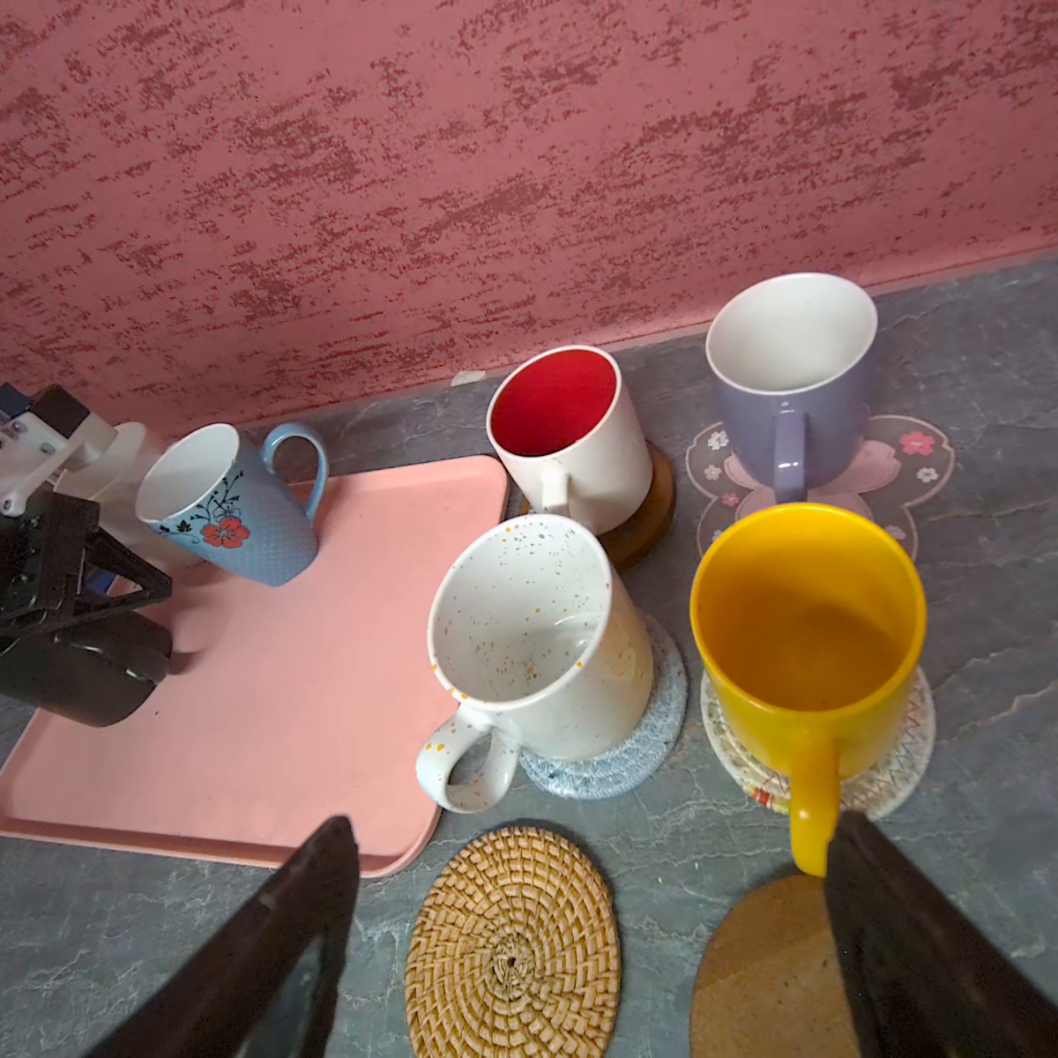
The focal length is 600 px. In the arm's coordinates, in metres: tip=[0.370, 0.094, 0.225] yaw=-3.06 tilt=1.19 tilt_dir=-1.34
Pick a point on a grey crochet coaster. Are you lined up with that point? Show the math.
Grey crochet coaster: at (584, 780)
Spot straight below the gripper: (748, 965)
Offset right in the image ≈ -0.070 m
Offset up in the image ≈ 0.076 m
Image right, in the arm's axes = (cos(yaw), sin(yaw)) = (cos(-3.06), sin(-3.06)) = (-0.997, -0.082)
Image up, in the arm's axes = (-sin(yaw), cos(yaw)) = (0.082, -0.997)
Move = offset right * image right + offset up * image up = -0.070 * (-0.997, -0.082) + 0.076 * (0.082, -0.997) = (0.076, -0.070) m
New position = tip + move = (0.370, 0.094) + (0.076, -0.070) = (0.446, 0.024) m
Distance to move = sqrt(0.076^2 + (-0.070)^2) = 0.103 m
Lined up (within 0.02 m)? 0.103 >= 0.02, so no
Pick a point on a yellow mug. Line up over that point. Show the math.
Yellow mug: at (837, 582)
Spot straight below the gripper: (748, 965)
Offset right in the image ≈ 0.068 m
Offset up in the image ≈ 0.124 m
Image right, in the arm's axes = (cos(yaw), sin(yaw)) = (cos(-3.06), sin(-3.06)) = (-0.997, -0.082)
Image up, in the arm's axes = (-sin(yaw), cos(yaw)) = (0.082, -0.997)
Move = offset right * image right + offset up * image up = 0.068 * (-0.997, -0.082) + 0.124 * (0.082, -0.997) = (-0.058, -0.129) m
New position = tip + move = (0.370, 0.094) + (-0.058, -0.129) = (0.312, -0.035) m
Distance to move = sqrt((-0.058)^2 + (-0.129)^2) = 0.141 m
Lined up before moving (within 0.02 m)? 0.141 >= 0.02, so no
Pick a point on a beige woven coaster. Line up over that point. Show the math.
Beige woven coaster: at (514, 964)
Spot straight below the gripper: (748, 965)
Offset right in the image ≈ -0.107 m
Offset up in the image ≈ 0.005 m
Image right, in the arm's axes = (cos(yaw), sin(yaw)) = (cos(-3.06), sin(-3.06)) = (-0.997, -0.082)
Image up, in the arm's axes = (-sin(yaw), cos(yaw)) = (0.082, -0.997)
Move = offset right * image right + offset up * image up = -0.107 * (-0.997, -0.082) + 0.005 * (0.082, -0.997) = (0.107, 0.004) m
New position = tip + move = (0.370, 0.094) + (0.107, 0.004) = (0.477, 0.098) m
Distance to move = sqrt(0.107^2 + 0.004^2) = 0.107 m
Lined up before moving (within 0.02 m)? 0.107 >= 0.02, so no
